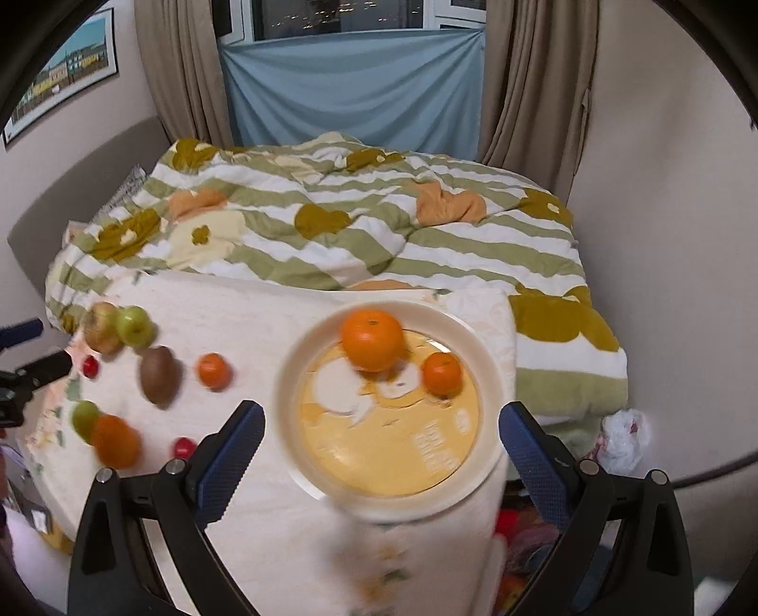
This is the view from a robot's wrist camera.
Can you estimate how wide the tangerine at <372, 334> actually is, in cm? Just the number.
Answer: 5.4
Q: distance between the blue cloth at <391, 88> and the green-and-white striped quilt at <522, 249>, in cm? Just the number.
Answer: 102.4
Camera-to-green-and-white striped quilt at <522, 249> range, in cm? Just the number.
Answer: 65.8
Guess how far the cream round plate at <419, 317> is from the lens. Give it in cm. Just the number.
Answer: 28.5
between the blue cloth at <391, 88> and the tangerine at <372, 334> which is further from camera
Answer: blue cloth
